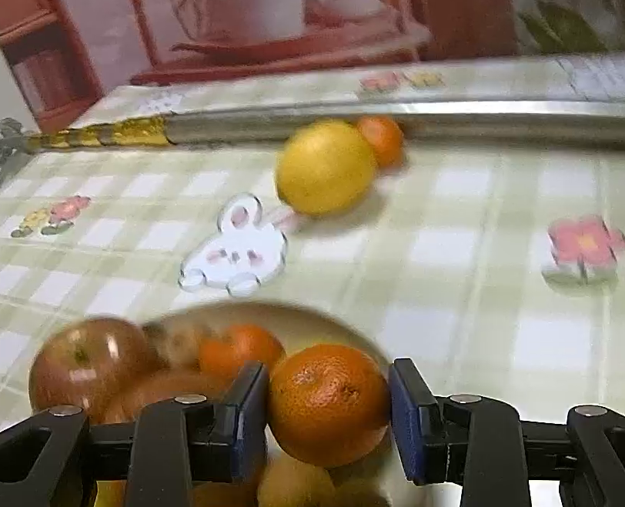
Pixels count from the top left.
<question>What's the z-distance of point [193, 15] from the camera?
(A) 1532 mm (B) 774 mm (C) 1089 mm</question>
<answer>(B) 774 mm</answer>
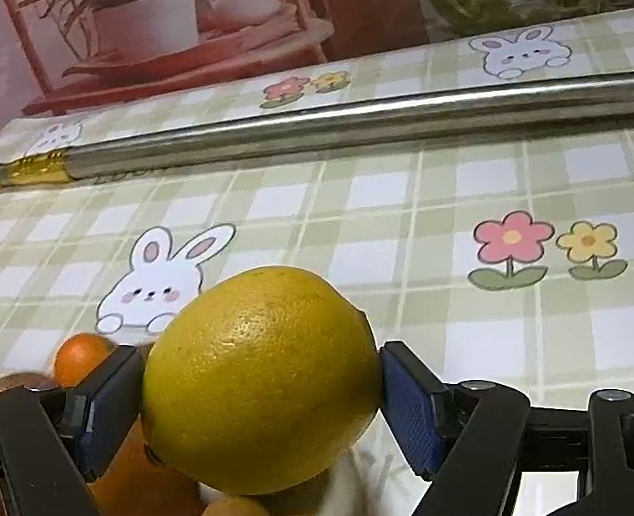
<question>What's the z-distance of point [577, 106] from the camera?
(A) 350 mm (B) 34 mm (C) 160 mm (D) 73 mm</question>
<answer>(A) 350 mm</answer>
